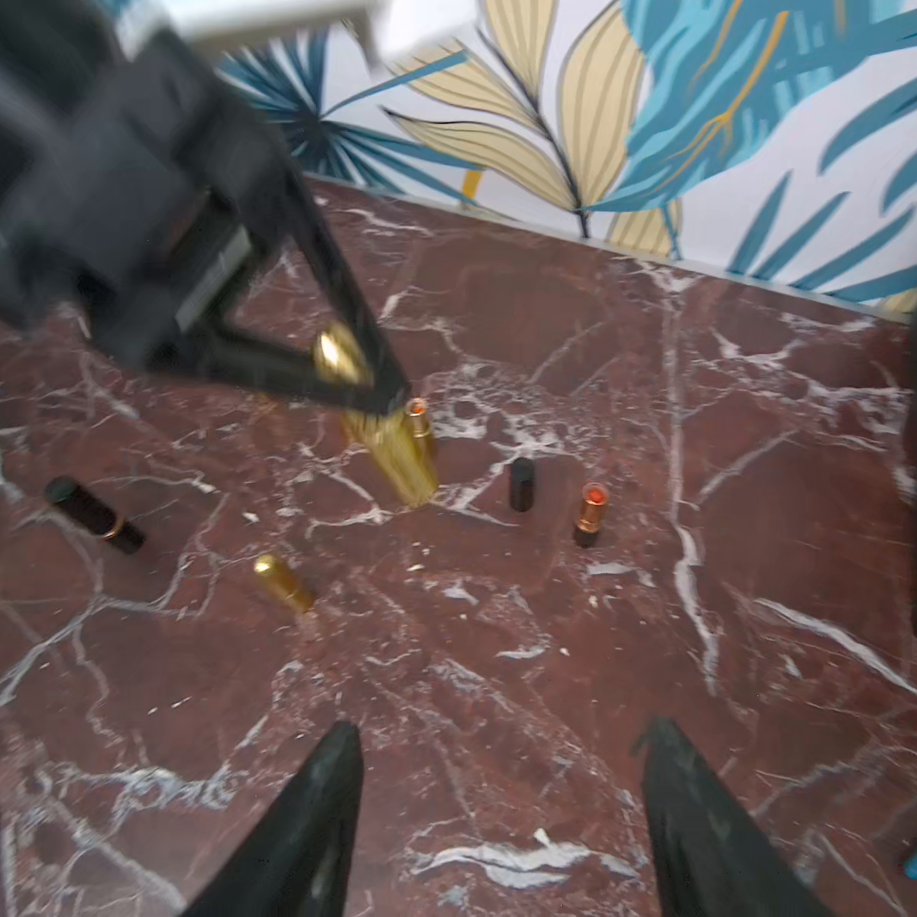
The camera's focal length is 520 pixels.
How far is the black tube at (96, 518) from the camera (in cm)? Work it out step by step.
Physical span ≈ 7.9 cm
Edges: (50, 482), (137, 550)
Span in the image = √((137 - 50)² + (550 - 482)²) = 110 px
Depth = focal length × physical span / span in the image = 520 × 7.9 / 110 = 37.3 cm
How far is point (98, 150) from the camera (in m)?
0.097
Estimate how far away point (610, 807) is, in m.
0.313
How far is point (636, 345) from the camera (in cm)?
50.8
